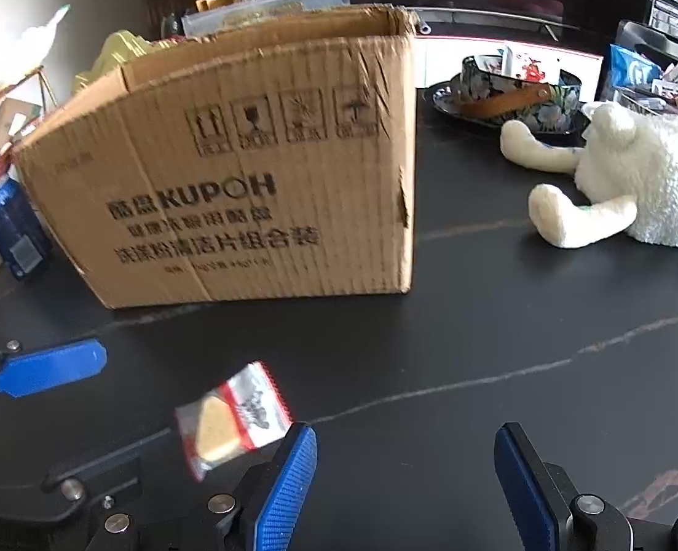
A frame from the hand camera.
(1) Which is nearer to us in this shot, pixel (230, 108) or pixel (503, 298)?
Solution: pixel (230, 108)
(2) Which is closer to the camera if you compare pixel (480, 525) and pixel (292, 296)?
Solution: pixel (480, 525)
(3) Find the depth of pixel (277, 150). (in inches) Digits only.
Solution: 6.3
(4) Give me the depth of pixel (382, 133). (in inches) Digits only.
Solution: 5.9
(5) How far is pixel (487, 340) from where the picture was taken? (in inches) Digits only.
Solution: 7.8
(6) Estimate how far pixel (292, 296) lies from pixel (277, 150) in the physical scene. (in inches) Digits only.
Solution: 4.2
